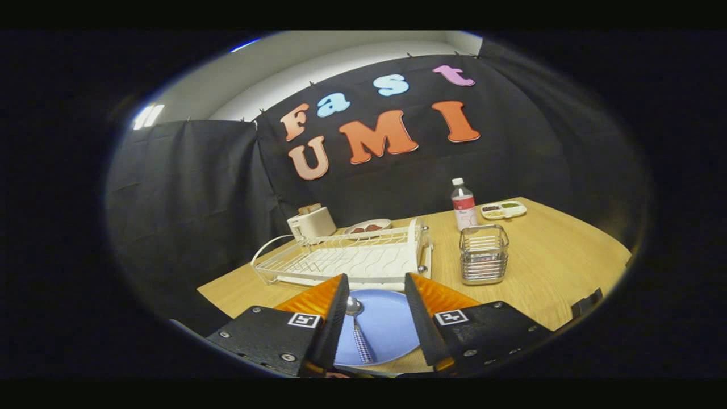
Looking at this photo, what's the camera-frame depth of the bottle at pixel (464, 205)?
45.5 cm

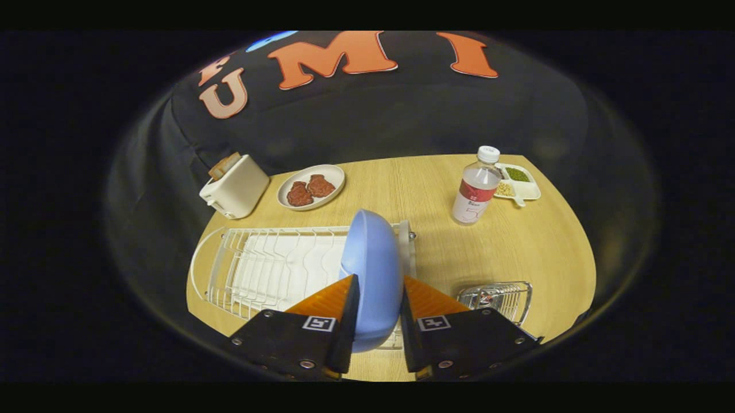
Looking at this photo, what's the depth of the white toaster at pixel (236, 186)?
41.5 cm

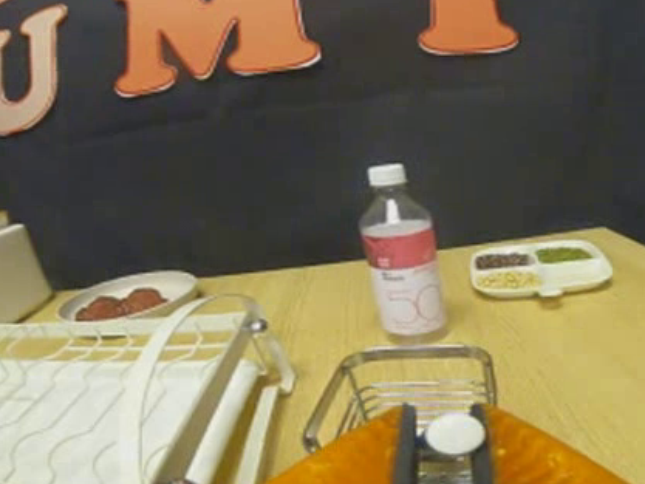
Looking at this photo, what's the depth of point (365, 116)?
69.4 cm

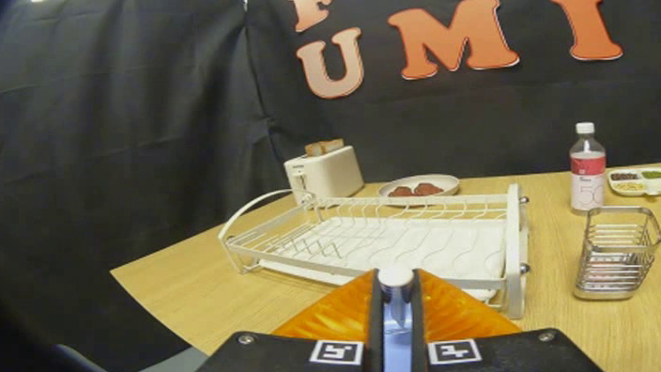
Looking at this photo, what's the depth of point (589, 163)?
35.3 cm

